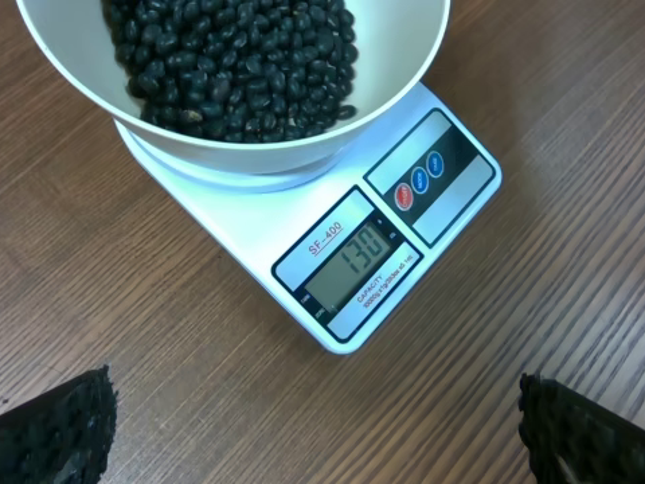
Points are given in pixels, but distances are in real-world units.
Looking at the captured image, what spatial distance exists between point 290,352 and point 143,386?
0.254 ft

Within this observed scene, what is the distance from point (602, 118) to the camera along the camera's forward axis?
0.31 metres

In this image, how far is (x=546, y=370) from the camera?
258 millimetres

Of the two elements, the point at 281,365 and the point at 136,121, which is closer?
the point at 136,121

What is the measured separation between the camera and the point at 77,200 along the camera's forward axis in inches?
9.47

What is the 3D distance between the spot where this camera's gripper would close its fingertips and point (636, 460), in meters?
0.06

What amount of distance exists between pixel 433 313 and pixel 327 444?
0.308 ft

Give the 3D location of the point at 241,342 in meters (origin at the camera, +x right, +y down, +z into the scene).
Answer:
(-0.044, 0.054, 0.236)

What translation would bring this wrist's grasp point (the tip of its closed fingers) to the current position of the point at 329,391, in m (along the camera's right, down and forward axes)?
(0.004, 0.048, 0.142)

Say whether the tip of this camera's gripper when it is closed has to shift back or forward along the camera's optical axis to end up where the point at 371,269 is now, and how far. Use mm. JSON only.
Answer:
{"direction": "forward", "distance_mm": 142}

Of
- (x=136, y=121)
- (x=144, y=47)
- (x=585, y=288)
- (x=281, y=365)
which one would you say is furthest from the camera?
(x=585, y=288)

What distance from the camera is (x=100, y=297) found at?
0.23 m

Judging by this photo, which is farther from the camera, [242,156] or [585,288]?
[585,288]

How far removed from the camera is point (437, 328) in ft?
0.83

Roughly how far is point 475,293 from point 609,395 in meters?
0.10

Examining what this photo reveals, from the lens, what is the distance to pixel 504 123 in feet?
0.96

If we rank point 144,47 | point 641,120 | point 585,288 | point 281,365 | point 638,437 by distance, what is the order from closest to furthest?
1. point 638,437
2. point 144,47
3. point 281,365
4. point 585,288
5. point 641,120

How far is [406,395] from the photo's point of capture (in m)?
0.24

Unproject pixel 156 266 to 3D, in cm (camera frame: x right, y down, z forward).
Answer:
(-9.0, 1.4, 23.8)

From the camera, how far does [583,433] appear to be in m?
0.08

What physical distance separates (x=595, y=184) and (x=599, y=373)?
0.12 m

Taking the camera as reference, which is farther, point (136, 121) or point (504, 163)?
point (504, 163)

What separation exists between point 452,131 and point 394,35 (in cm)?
7.0

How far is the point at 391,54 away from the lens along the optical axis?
0.22m

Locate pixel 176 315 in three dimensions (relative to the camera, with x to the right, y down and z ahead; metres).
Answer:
(-0.078, 0.039, 0.234)

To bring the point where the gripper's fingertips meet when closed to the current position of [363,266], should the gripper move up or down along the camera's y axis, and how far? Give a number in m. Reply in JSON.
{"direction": "up", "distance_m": 0.021}

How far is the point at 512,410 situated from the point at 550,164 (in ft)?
0.53
